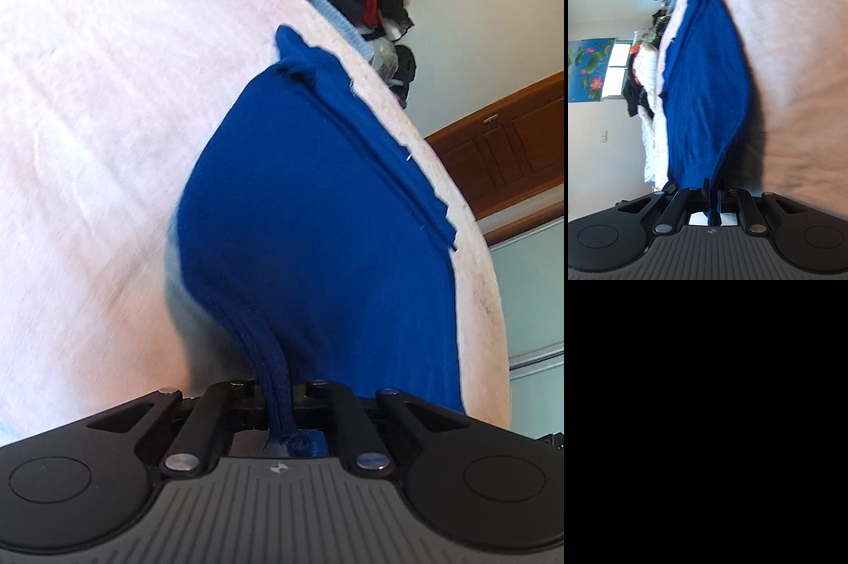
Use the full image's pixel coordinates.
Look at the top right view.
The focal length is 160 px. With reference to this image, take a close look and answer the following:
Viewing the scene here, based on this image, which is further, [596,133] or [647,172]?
[596,133]

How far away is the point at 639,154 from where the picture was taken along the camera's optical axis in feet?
7.458

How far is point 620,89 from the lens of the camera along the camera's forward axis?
2.212m

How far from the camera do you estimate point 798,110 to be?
0.108 metres

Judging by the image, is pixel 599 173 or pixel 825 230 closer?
pixel 825 230

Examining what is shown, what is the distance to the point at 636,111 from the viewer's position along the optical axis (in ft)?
4.856

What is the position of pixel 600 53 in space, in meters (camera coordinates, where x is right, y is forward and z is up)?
(-1.848, 1.992, 1.497)

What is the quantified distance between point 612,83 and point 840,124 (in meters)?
2.785

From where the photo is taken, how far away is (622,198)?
209.6 centimetres

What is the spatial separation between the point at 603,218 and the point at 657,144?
0.756 metres

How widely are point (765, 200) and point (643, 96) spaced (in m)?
1.341

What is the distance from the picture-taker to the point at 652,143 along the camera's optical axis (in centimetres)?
110.4

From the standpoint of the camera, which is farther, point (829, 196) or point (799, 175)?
point (799, 175)

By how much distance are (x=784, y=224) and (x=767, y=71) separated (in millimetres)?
131

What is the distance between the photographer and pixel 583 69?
1.870 m

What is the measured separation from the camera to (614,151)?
2109mm

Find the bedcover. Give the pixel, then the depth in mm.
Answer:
(821,107), 88 mm

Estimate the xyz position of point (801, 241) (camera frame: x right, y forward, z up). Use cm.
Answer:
(3.6, 4.5, -3.9)
